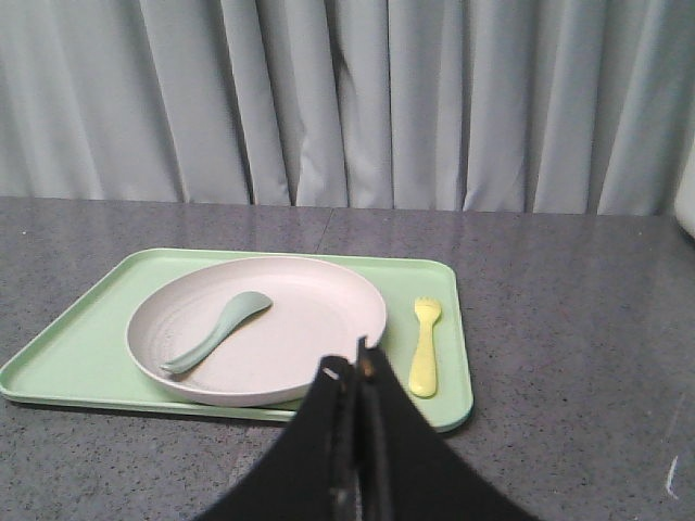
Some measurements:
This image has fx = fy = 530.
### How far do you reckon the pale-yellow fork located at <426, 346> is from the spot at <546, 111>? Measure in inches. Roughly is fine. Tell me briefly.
About 17 inches.

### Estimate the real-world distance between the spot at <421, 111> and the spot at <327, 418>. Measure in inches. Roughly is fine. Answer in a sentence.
They're about 28 inches apart.

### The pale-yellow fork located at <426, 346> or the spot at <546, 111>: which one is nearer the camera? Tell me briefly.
Looks like the pale-yellow fork located at <426, 346>.

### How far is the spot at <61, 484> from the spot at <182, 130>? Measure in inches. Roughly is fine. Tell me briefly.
Roughly 22 inches in a straight line.

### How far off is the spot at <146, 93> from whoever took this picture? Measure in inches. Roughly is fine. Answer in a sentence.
It's roughly 31 inches from the lens.

